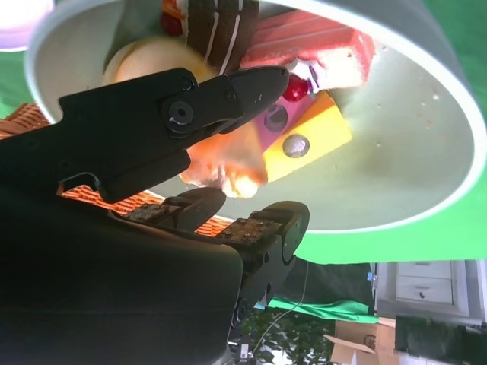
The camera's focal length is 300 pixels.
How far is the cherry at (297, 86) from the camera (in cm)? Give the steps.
Physical span ≈ 1.3 cm
Endpoints: (292, 101), (300, 78)
Apparent span = √((300 − 292)² + (101 − 78)²) = 24 px
Distance = focal length × physical span / apparent span = 300 × 1.3 / 24 = 16.2 cm
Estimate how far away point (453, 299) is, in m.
1.716
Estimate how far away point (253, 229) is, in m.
0.107
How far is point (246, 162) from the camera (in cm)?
13.0
